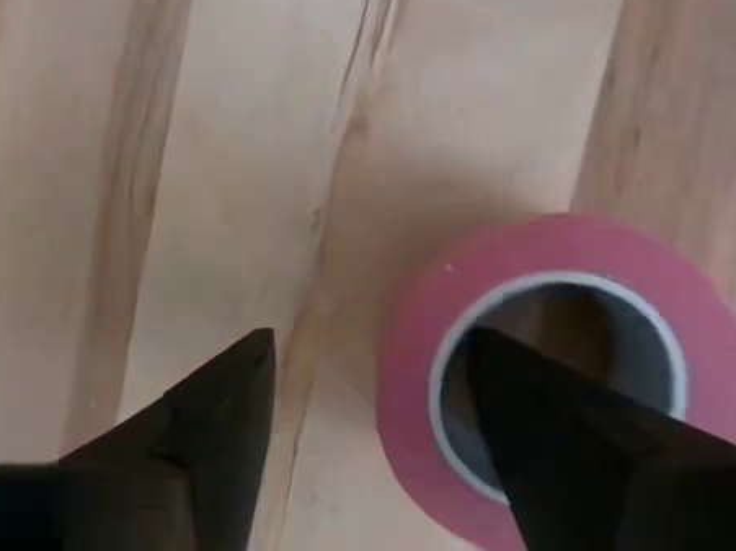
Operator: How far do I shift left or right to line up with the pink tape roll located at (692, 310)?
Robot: That's 50 mm right.
